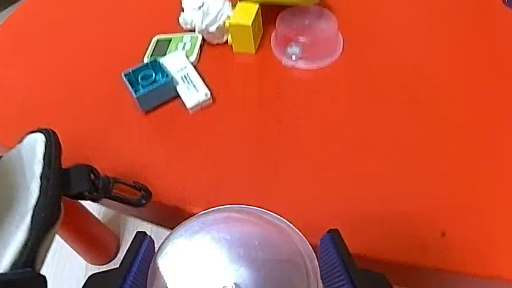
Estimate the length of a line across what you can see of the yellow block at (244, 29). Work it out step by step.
True span ≈ 4.6 cm
Edge pixels: (244, 0), (244, 54)
Span in pixels = 54 − 0 = 54 px
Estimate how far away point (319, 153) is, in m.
0.238
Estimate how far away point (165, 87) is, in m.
0.271
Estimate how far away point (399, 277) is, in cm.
20.0
